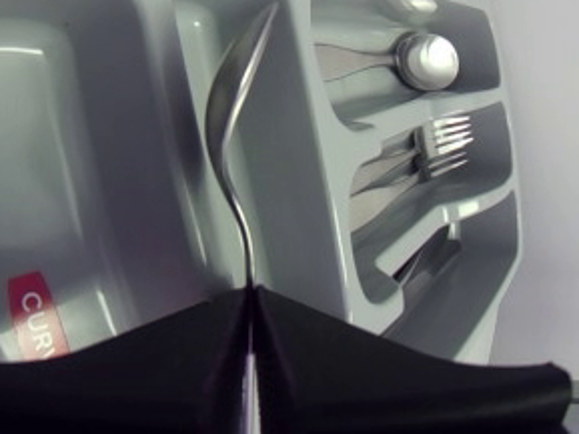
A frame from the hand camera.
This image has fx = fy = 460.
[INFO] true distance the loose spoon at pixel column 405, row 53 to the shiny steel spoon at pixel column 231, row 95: 21.4 cm
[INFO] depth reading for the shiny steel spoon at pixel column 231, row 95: 9.3 cm
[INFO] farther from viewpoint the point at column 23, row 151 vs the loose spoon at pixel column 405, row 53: the loose spoon at pixel column 405, row 53
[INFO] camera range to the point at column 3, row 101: 10.0 cm
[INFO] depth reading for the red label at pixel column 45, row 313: 11.2 cm
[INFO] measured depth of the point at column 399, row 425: 3.9 cm
